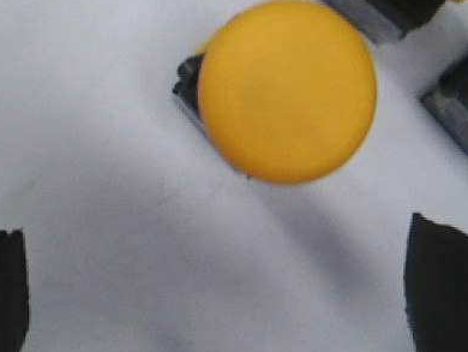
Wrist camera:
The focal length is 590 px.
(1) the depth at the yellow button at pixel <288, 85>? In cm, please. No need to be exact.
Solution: Its depth is about 12 centimetres.
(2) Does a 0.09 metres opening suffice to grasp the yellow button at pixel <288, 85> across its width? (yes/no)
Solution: Yes.
